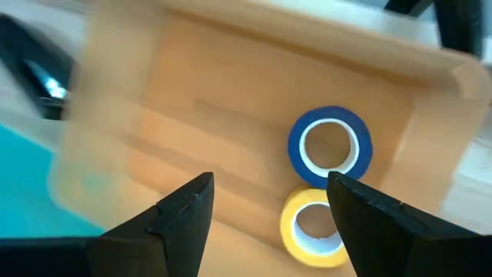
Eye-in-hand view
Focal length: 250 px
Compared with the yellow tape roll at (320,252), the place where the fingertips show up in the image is higher.
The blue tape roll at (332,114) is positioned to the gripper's right.
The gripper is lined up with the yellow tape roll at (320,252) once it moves 44 mm right and 96 mm down.
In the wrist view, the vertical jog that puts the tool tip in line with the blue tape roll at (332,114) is 8 mm up.
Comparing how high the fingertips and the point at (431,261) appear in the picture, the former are higher.
